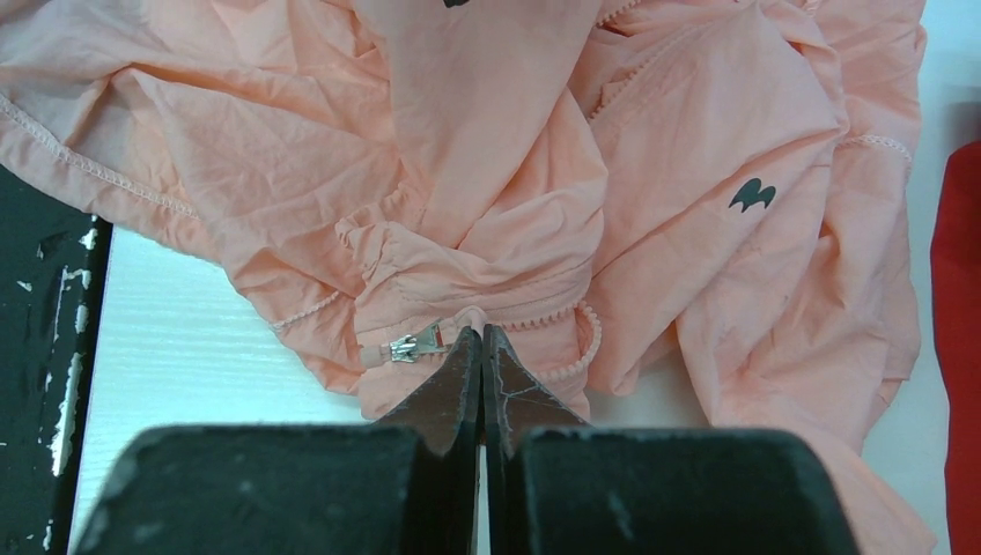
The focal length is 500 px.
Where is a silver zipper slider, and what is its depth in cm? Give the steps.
Position in the image: (423, 343)
Edges: (391, 352), (441, 336)
Apparent size = sqrt((441 - 391)^2 + (352 - 336)^2) = 52 px
True size ≈ 2.0 cm
Depth = focal length * true size / apparent size = 500 * 2.0 / 52 = 19.2 cm
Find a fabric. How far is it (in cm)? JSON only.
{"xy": [581, 167], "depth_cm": 20.0}
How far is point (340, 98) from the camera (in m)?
0.228
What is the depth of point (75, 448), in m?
0.199
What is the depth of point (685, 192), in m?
0.205
